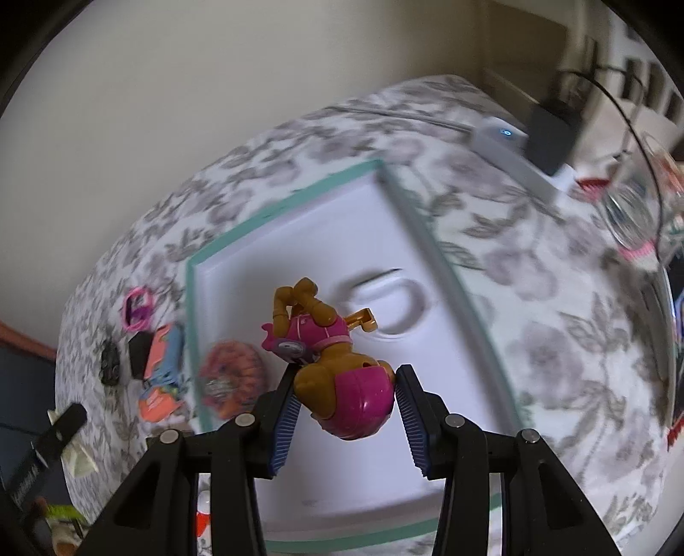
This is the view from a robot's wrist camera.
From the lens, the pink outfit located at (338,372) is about 0.103 m away.
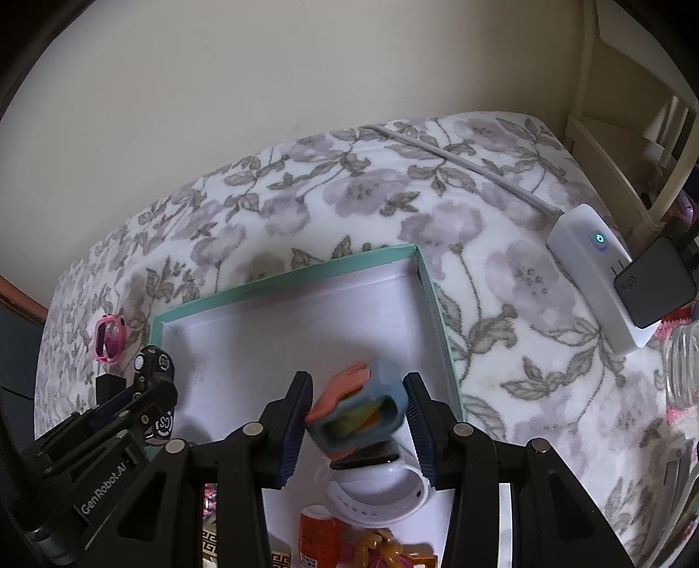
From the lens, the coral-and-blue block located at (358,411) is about 0.095 m away.
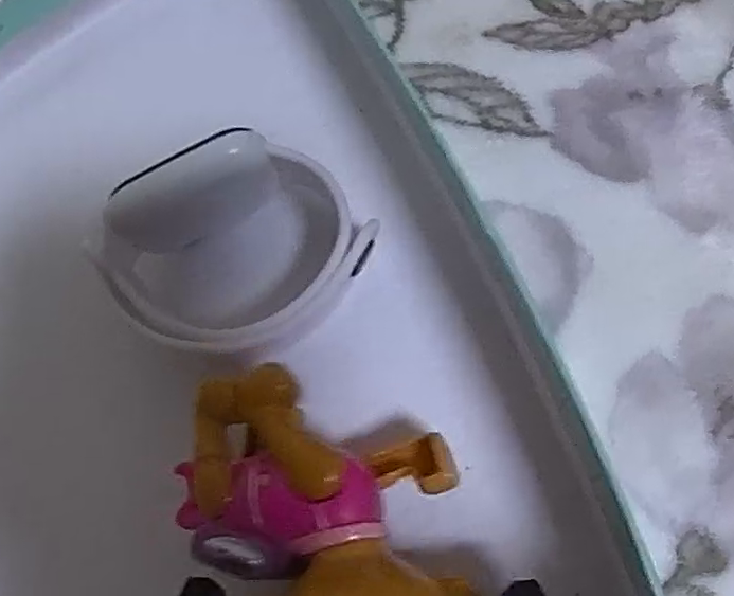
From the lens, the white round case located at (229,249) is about 0.166 m away.
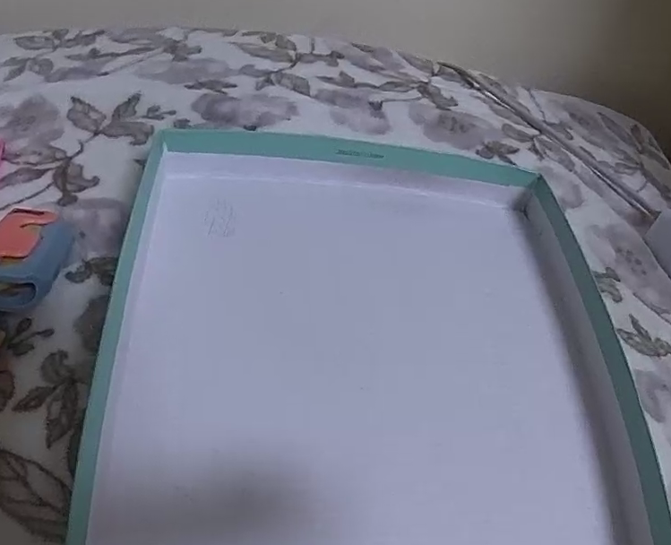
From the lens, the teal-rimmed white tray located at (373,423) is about 0.223 m away.
